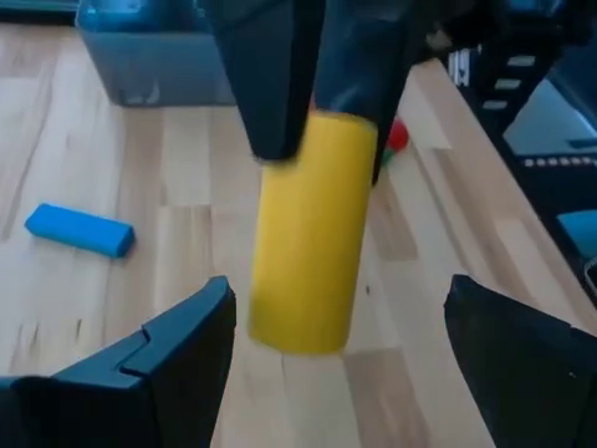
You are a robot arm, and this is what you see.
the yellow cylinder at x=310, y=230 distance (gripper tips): 2.3 centimetres
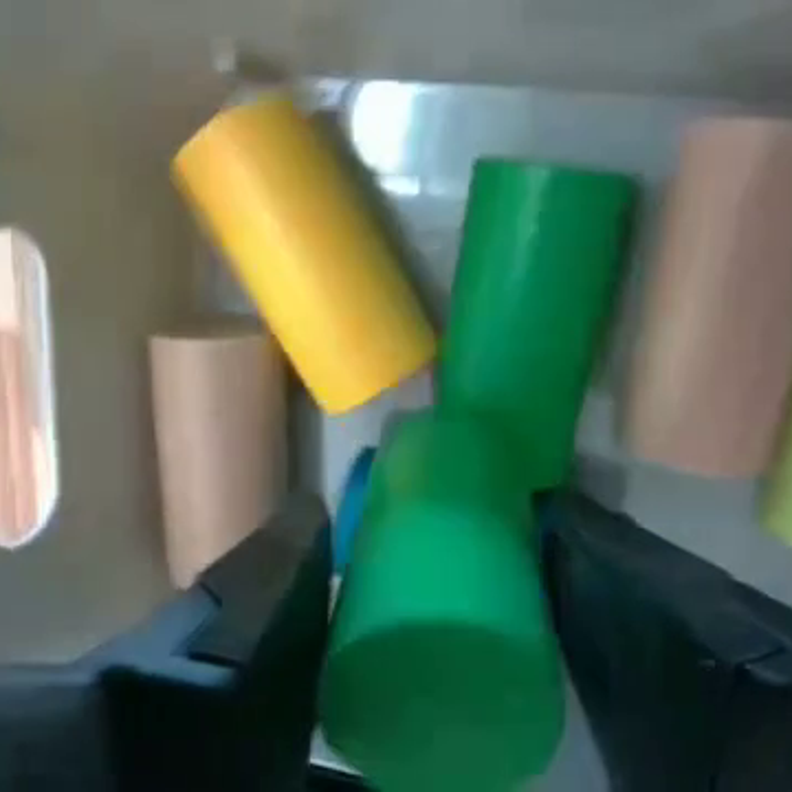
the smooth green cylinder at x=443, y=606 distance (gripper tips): 3.3 centimetres
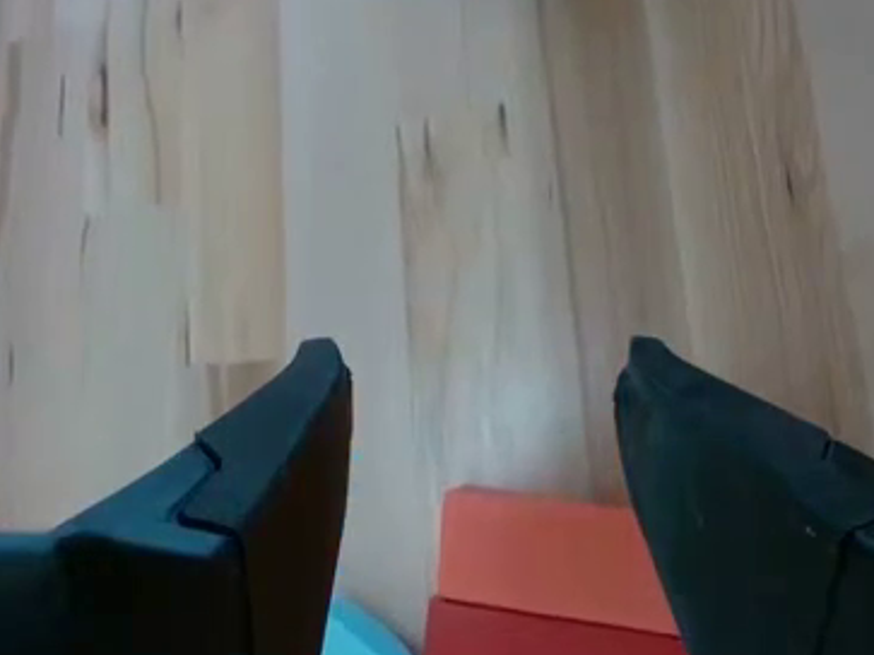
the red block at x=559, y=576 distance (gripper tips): 12.5 centimetres
